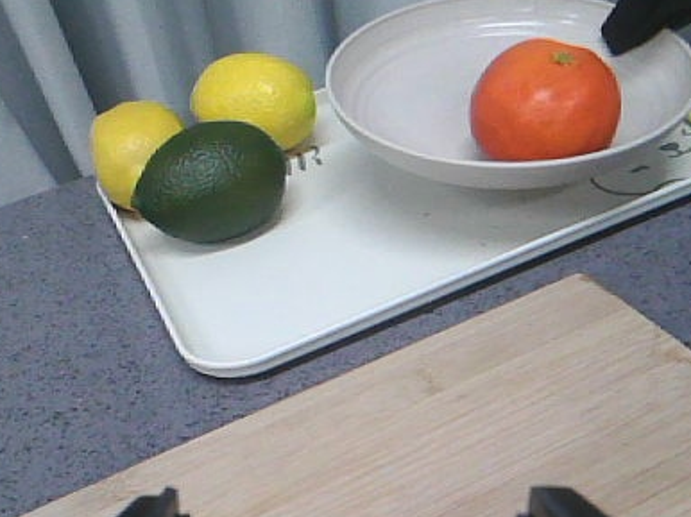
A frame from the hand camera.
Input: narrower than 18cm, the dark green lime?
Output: Yes
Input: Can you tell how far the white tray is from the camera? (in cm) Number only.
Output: 48.1
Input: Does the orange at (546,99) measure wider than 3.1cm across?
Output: Yes
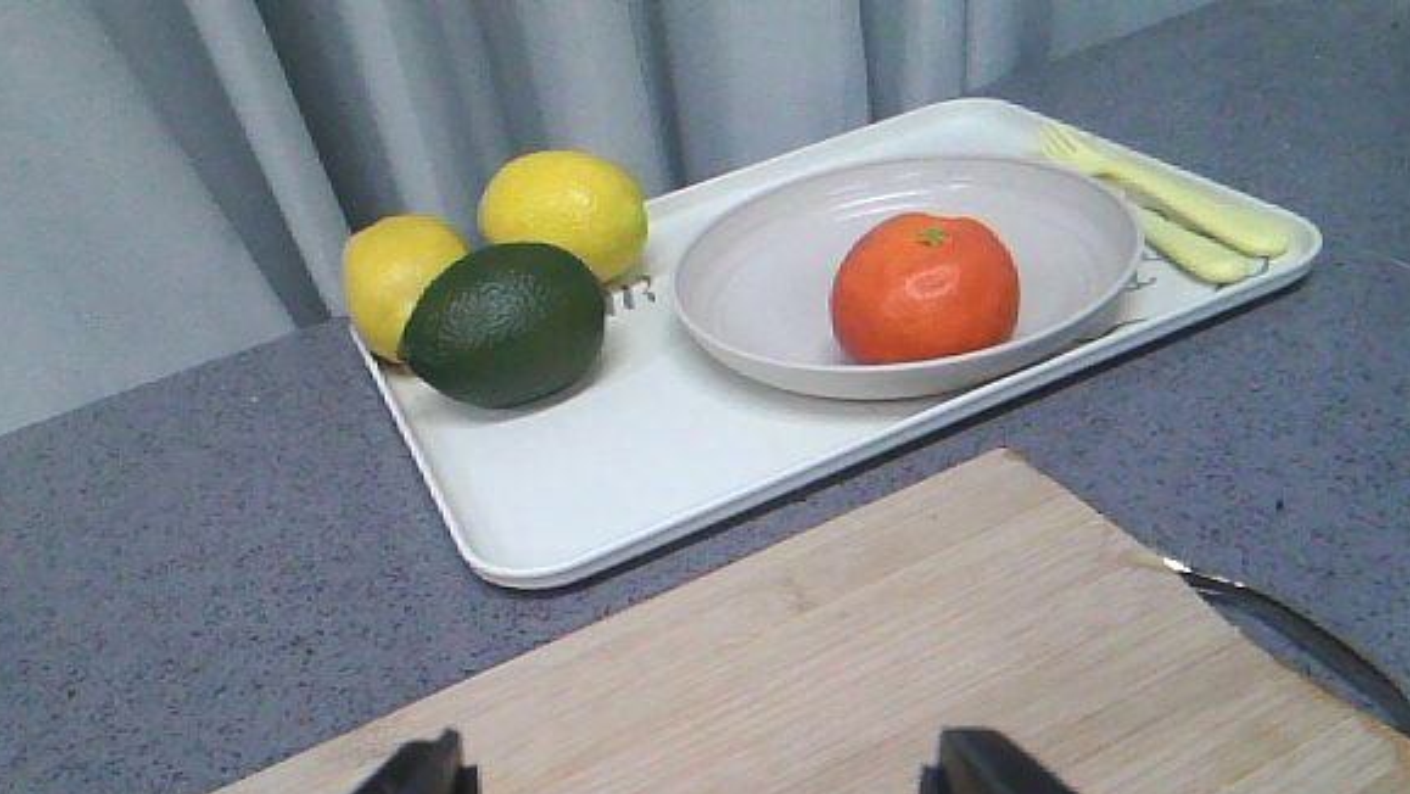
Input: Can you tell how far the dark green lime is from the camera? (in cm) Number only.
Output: 47.0
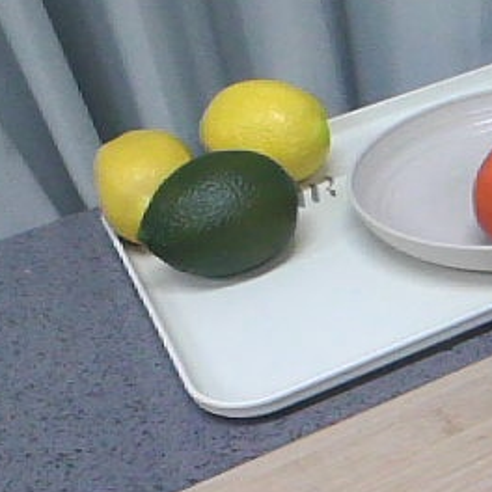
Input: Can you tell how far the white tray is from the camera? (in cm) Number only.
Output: 45.3
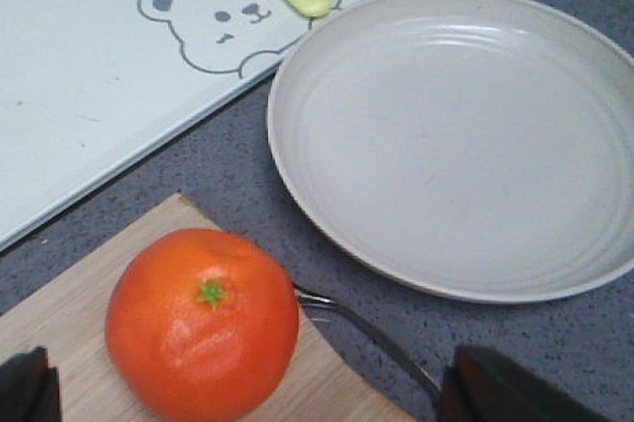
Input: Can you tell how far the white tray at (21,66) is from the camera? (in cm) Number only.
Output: 38.2
